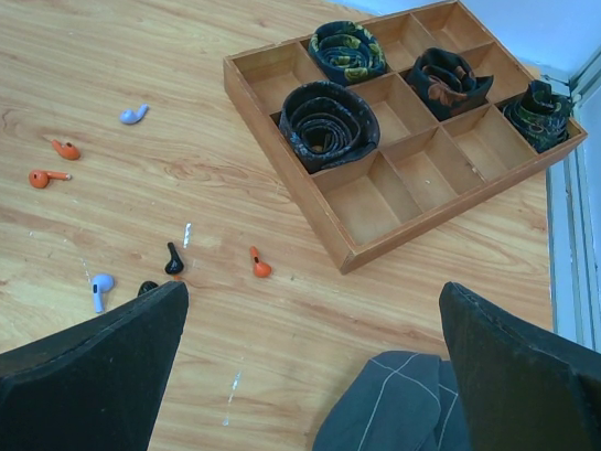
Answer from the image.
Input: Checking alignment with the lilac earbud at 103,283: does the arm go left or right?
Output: left
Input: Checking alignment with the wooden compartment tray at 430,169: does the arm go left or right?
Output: right
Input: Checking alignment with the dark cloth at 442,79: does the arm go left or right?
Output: right
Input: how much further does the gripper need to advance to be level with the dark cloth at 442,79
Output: 38.6 cm
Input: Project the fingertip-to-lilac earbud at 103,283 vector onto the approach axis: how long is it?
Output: 12.1 cm
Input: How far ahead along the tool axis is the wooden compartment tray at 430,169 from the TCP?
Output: 29.9 cm
